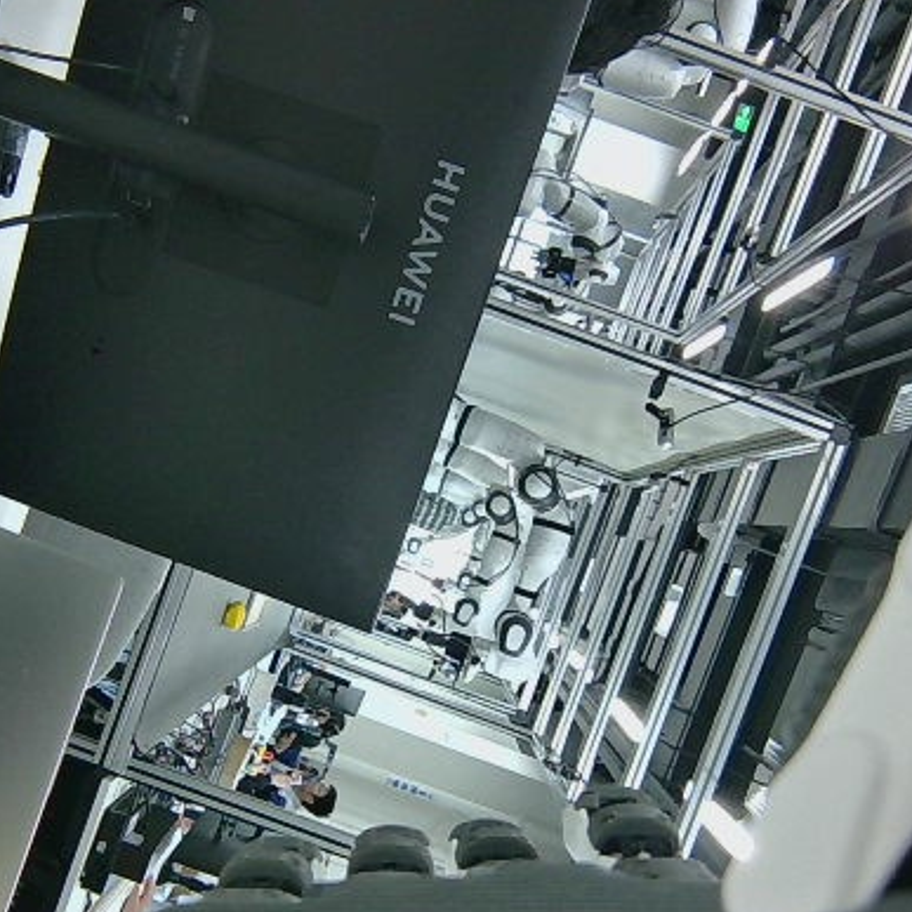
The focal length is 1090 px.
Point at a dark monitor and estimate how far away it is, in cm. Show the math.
Location: (225, 382)
Edge pixels: (45, 164), (480, 313)
Size in pixels = sqrt((480 - 45)^2 + (313 - 164)^2) = 460 px
Actual size ≈ 31.5 cm
Depth = focal length * actual size / size in pixels = 1090 * 31.5 / 460 = 74.6 cm
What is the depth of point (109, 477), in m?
0.779
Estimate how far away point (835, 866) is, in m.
0.077
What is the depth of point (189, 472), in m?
0.767
